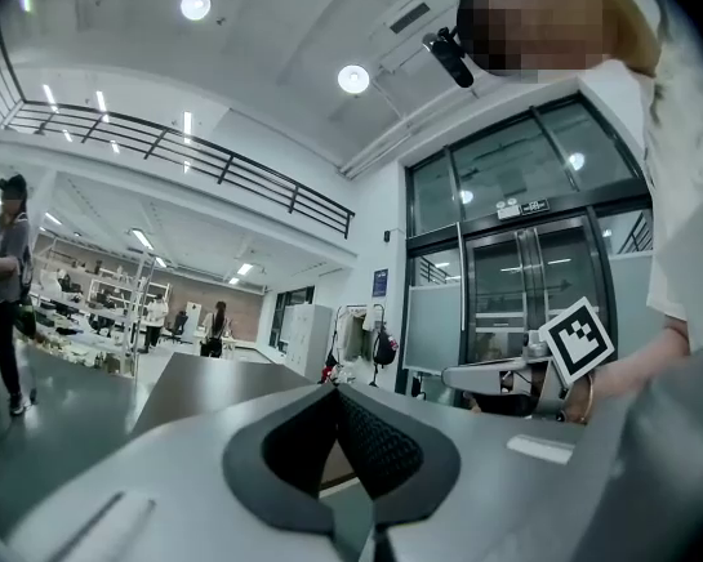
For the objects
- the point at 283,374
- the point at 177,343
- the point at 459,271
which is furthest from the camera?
the point at 177,343

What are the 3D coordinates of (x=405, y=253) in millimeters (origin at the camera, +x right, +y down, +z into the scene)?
(927, -477, 3278)

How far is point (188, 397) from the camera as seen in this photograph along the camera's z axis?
0.51 meters

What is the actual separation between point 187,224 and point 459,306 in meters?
4.83

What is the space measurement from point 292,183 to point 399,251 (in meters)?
2.38

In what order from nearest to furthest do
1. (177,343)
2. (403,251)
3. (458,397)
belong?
1. (458,397)
2. (403,251)
3. (177,343)

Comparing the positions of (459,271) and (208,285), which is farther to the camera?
(208,285)

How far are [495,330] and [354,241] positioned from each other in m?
3.00

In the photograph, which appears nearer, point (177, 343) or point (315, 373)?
point (315, 373)

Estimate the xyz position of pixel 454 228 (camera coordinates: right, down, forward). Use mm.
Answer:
(1559, -794, 2745)

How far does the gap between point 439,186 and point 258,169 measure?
3.32m

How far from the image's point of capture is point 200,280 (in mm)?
6147

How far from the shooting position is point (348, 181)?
4592 millimetres

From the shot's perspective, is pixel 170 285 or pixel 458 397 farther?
pixel 170 285

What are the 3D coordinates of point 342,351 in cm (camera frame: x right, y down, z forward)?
(-12.4, 102.4, 271.5)

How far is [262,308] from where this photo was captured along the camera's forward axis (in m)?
7.55

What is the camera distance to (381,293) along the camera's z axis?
3.14 meters

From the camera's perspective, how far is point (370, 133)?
3.92 metres

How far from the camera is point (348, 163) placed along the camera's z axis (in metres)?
4.16

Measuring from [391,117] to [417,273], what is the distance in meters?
3.40

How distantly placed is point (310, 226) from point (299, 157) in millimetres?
1774

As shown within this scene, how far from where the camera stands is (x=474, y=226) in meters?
2.47

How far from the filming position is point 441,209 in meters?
3.16
